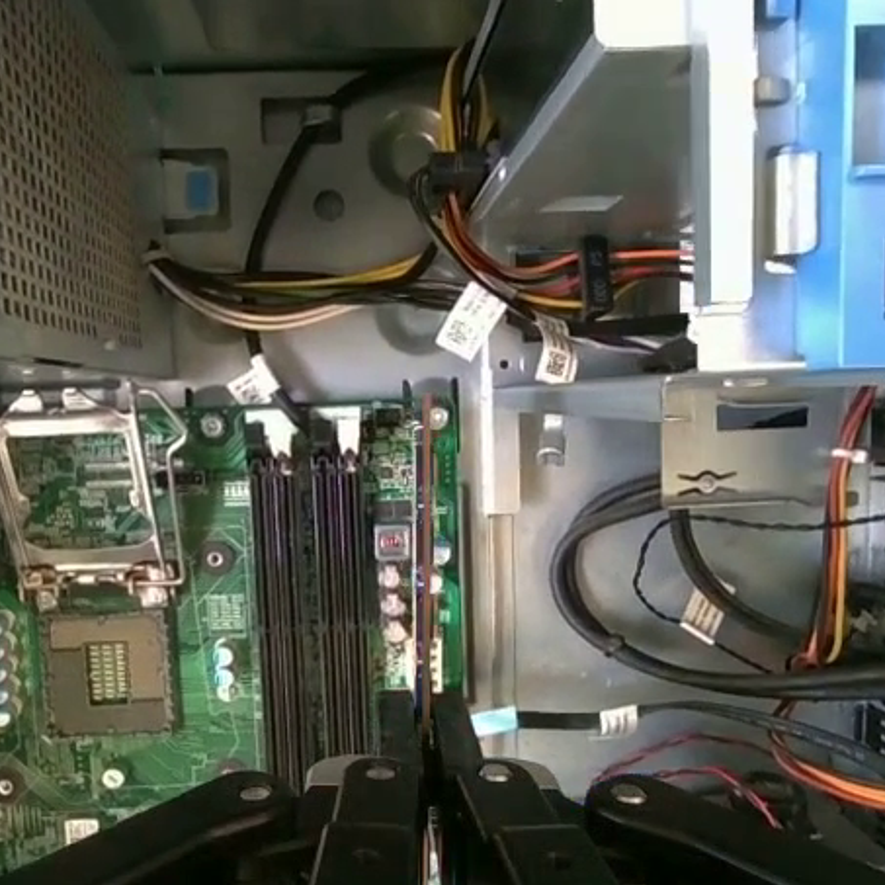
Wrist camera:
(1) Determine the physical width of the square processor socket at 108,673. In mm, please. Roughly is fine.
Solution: 40 millimetres
